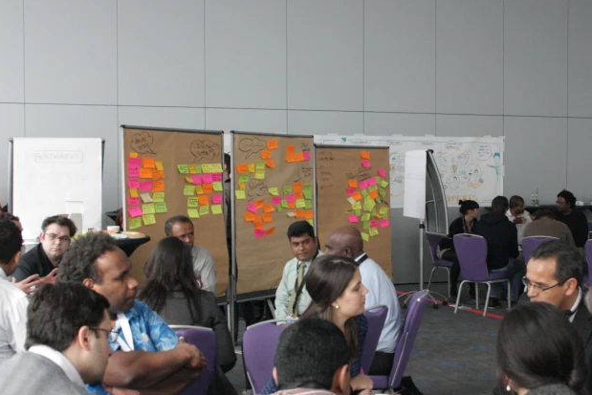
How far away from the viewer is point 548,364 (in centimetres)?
169

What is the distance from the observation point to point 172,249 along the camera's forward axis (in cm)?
345

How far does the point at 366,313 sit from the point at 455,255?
5.20 meters

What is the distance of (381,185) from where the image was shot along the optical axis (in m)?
7.55

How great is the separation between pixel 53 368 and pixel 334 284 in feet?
4.62

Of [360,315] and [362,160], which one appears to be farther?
[362,160]

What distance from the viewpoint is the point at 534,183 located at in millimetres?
10327

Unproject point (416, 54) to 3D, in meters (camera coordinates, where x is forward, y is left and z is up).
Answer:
(9.83, -1.74, 2.06)

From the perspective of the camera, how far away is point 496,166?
33.3 ft

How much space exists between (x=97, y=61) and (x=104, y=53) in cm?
14

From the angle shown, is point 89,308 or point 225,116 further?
point 225,116

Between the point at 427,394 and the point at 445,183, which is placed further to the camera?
the point at 445,183

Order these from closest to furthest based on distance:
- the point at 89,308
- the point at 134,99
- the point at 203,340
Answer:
1. the point at 89,308
2. the point at 203,340
3. the point at 134,99

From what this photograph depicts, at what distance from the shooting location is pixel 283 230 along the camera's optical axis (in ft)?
21.2

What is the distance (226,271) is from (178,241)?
2.67m

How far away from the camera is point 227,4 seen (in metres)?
8.99

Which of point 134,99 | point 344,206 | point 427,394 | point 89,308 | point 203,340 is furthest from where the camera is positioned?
point 134,99

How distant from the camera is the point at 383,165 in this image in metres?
7.58

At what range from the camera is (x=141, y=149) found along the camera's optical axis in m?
5.67

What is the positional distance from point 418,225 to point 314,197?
11.7 ft

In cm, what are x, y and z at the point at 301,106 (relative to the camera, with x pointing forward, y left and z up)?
(932, -8, 123)

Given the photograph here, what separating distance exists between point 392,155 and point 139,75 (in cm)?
358

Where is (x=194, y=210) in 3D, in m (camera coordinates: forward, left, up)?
(5.97, 0.88, -0.12)
